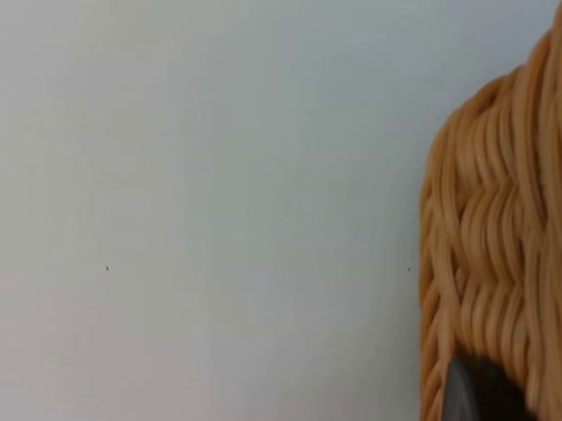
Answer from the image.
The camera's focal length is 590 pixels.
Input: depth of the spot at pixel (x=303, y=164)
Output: Roughly 9.1 inches from the viewpoint.
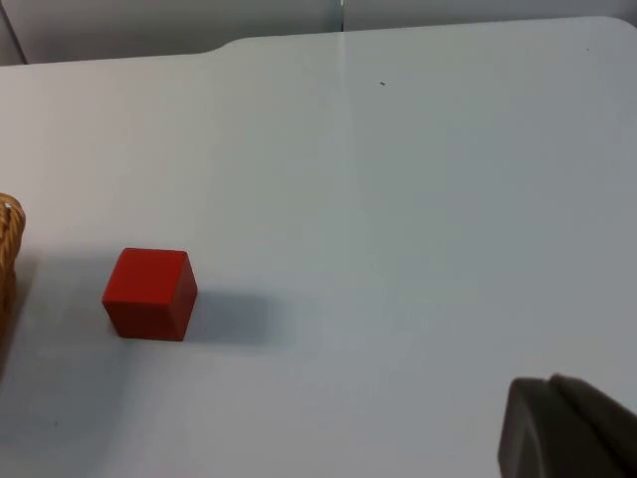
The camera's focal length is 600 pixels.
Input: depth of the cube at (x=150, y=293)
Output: Roughly 16.9 inches from the viewpoint.
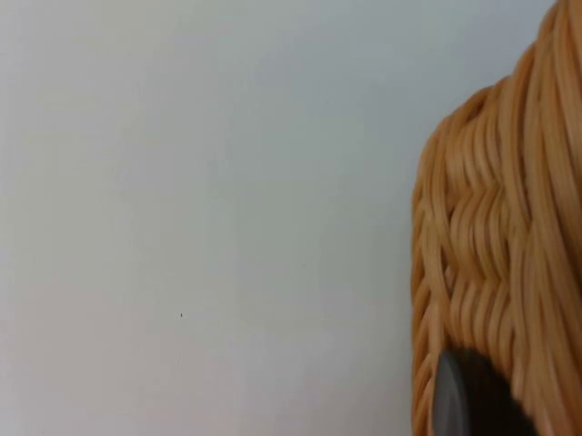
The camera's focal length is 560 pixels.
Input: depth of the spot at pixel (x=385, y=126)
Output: Roughly 10.0 inches from the viewpoint.
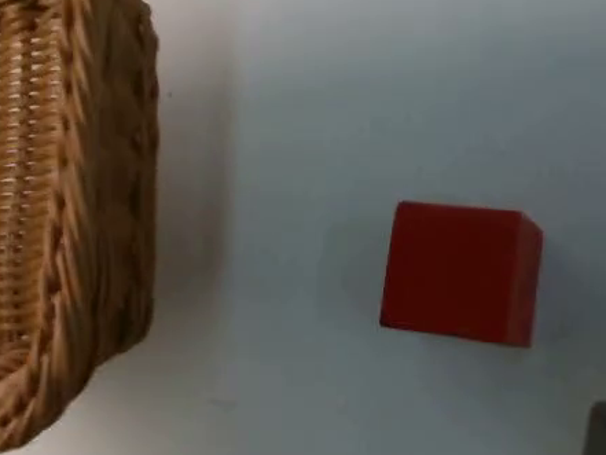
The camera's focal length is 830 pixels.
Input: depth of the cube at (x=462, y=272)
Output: Roughly 12.6 inches from the viewpoint.
